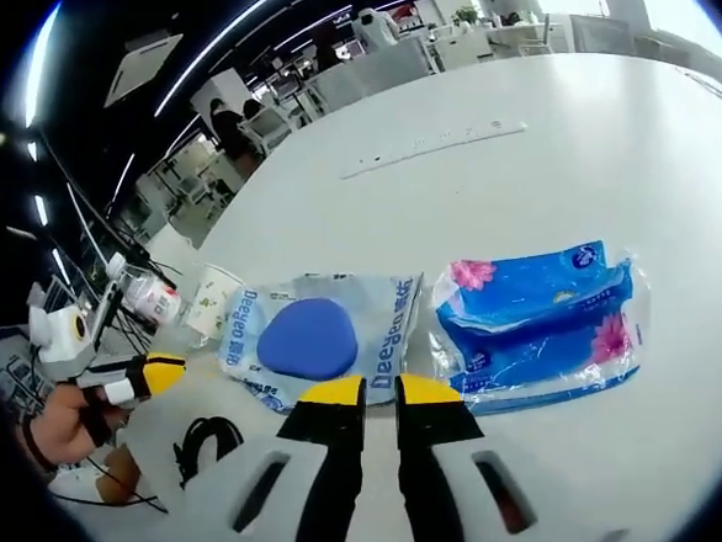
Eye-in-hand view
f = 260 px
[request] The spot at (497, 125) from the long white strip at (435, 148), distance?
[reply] approx 10.7 cm
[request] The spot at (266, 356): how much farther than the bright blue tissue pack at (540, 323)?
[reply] 10.3 cm, approximately.
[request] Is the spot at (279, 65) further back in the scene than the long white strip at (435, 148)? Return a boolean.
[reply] true
